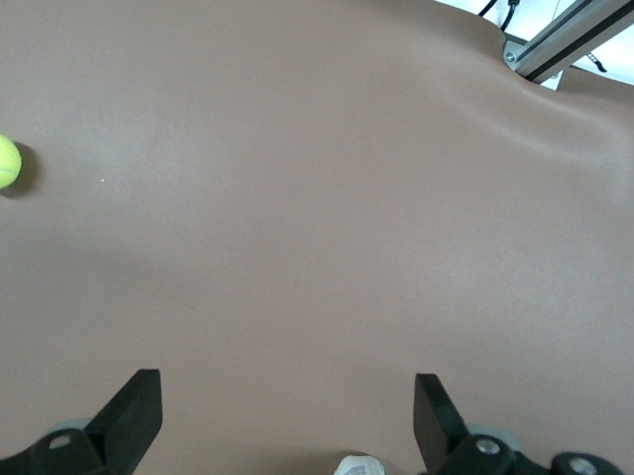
Looking through the camera, the surface at (392, 213) is about 53.6 centimeters away.
In this image, the depth of the surface at (451, 164) is roughly 53.9 centimeters.
The z-distance from the camera to the surface at (537, 398) is 54.0 centimeters.
The surface at (473, 424) lies at roughly 53.7 centimeters from the camera.
